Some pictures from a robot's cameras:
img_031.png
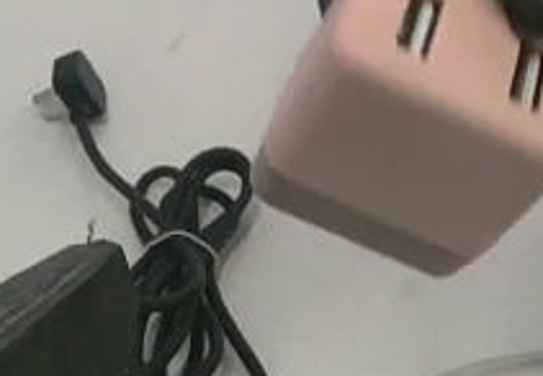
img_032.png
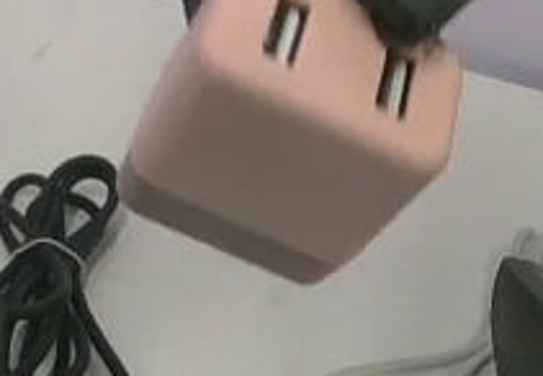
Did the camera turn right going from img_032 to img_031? no
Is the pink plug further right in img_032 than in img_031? no
